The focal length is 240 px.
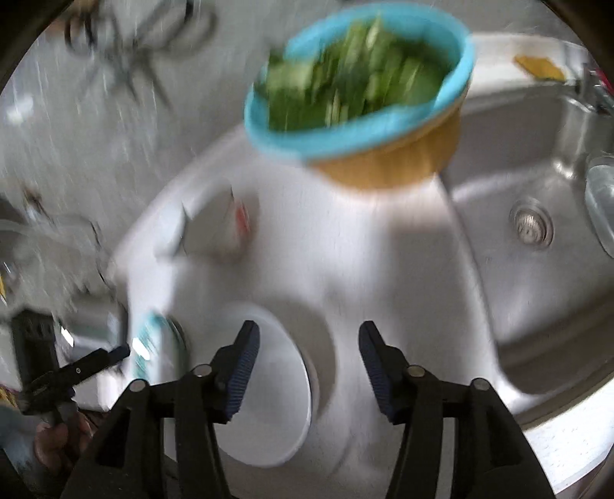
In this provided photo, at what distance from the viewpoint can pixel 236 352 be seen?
83 mm

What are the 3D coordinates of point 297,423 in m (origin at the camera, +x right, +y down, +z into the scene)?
(-0.011, 0.167, 0.209)

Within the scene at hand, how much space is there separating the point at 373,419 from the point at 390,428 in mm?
20

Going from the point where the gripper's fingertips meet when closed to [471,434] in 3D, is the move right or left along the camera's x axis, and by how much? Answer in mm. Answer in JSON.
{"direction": "right", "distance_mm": 49}

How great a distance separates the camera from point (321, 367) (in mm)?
230

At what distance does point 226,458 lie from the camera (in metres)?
0.24

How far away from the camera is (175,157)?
409mm

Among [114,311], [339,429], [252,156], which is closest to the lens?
[339,429]

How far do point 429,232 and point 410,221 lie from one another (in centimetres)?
2.5

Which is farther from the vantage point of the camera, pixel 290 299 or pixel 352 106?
pixel 290 299

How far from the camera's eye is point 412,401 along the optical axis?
0.210ft

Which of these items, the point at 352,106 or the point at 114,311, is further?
the point at 114,311

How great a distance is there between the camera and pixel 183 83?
0.874 feet

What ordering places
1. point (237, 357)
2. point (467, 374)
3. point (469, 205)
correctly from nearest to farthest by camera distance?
1. point (237, 357)
2. point (467, 374)
3. point (469, 205)

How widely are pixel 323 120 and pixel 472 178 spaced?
0.36 meters

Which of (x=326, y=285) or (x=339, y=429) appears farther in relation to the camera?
(x=326, y=285)

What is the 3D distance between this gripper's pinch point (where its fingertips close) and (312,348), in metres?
0.12

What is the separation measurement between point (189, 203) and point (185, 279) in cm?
21.7

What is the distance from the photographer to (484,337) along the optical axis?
159mm

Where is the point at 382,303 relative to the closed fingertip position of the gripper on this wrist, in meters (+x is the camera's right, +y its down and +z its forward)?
(0.071, 0.000, 0.092)

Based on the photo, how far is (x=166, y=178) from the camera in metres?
0.46

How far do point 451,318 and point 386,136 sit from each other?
0.535ft

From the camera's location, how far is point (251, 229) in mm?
355

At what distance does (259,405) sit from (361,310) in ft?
0.54

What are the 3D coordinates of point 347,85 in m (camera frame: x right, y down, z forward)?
(0.033, -0.152, 0.154)

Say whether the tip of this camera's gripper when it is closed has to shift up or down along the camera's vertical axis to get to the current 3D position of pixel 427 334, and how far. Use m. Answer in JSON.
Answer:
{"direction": "down", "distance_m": 0.026}

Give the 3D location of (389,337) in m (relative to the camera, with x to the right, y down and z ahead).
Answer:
(0.077, 0.068, 0.206)
